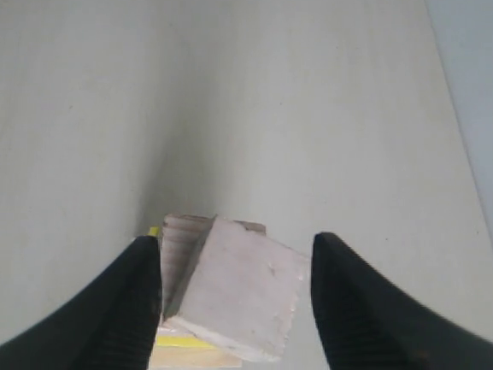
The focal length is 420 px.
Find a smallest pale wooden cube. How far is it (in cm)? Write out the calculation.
Position in the image: (235, 297)
Opposite edges: (217, 346), (265, 238)
Span in the image = sqrt((265 - 217)^2 + (346 - 238)^2) = 118 px
Real span ≈ 4.2 cm
Depth = focal length * real span / span in the image = 420 * 4.2 / 118 = 14.9 cm
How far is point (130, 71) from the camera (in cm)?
45.1
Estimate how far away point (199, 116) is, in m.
0.446
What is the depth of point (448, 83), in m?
0.547
